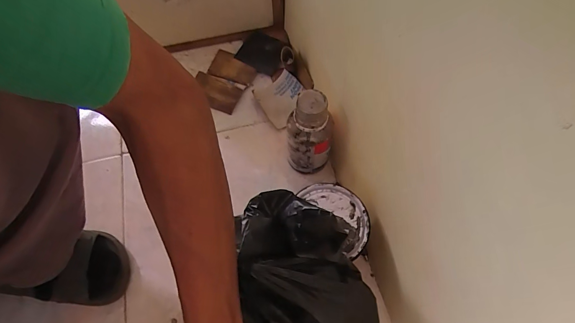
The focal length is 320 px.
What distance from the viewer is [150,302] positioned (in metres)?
0.48

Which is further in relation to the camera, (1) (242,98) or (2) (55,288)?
(1) (242,98)

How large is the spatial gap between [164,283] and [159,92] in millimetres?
360

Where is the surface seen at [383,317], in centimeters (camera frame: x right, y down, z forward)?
(14.2, 23.2, 46.8)

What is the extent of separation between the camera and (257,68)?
2.286 ft

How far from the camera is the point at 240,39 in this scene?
72.0 centimetres

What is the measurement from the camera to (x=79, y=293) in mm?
459

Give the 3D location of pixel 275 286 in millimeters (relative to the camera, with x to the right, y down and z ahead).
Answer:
(-12, 118, 298)

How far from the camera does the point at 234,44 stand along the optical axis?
28.52 inches

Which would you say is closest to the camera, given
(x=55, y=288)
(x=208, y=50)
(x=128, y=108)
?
(x=128, y=108)

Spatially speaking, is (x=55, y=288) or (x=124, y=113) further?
(x=55, y=288)

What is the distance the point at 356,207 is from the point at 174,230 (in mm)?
243

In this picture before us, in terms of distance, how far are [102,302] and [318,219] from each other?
36.1 cm

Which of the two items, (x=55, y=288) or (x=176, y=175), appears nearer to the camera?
(x=176, y=175)

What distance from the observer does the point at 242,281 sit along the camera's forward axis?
0.30 metres

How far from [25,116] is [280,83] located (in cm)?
48.8

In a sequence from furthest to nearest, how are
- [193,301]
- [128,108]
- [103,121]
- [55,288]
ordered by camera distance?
[103,121], [55,288], [193,301], [128,108]

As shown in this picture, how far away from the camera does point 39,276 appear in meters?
0.43

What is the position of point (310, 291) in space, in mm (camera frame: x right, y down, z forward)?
(22, 127, 309)

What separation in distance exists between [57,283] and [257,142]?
376 mm

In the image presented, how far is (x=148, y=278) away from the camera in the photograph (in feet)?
1.62

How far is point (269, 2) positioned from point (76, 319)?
68.8cm

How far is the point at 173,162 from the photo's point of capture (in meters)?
0.22
